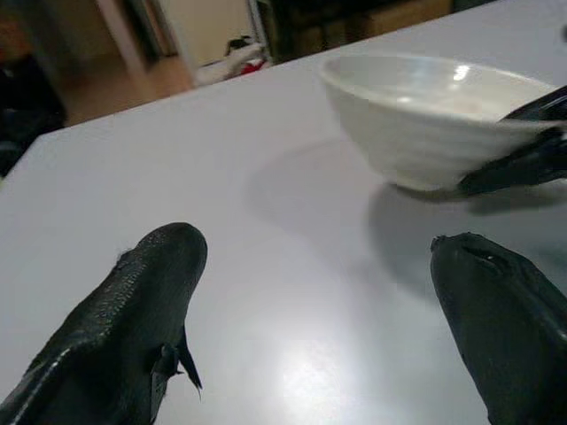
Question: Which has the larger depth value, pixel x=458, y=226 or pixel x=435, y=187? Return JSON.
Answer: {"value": "pixel x=458, y=226"}

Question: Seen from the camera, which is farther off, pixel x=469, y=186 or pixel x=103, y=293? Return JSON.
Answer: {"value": "pixel x=469, y=186"}

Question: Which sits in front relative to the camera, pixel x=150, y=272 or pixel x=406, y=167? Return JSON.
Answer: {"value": "pixel x=150, y=272"}

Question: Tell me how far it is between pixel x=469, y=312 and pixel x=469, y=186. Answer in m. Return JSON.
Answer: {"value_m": 0.136}

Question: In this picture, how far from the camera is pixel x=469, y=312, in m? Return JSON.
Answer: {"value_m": 0.081}

